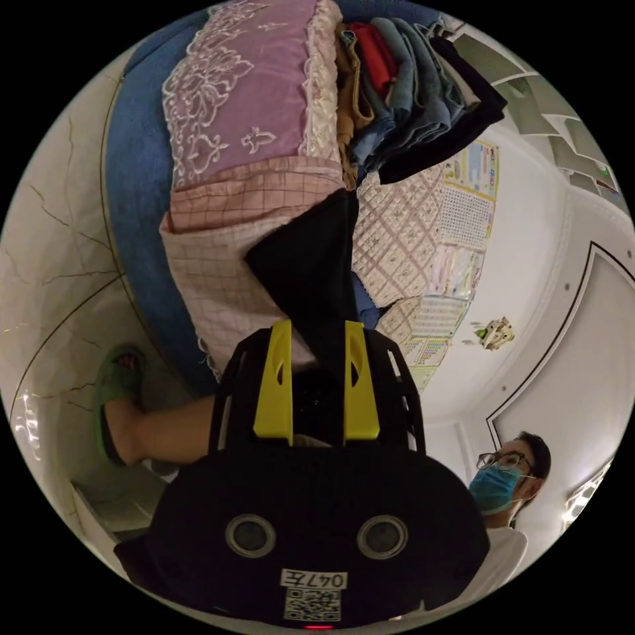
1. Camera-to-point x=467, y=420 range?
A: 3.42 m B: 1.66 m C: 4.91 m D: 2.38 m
A
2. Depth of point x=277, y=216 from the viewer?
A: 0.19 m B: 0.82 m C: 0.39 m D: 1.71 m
A
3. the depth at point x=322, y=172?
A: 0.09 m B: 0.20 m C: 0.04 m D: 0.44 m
B
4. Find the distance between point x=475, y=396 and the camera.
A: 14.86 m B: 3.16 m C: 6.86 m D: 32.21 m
B
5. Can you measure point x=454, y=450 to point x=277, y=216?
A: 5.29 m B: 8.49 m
A
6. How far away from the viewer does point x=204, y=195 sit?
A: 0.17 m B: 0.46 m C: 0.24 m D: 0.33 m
A
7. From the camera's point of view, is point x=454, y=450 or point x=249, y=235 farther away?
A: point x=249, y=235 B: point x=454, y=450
B
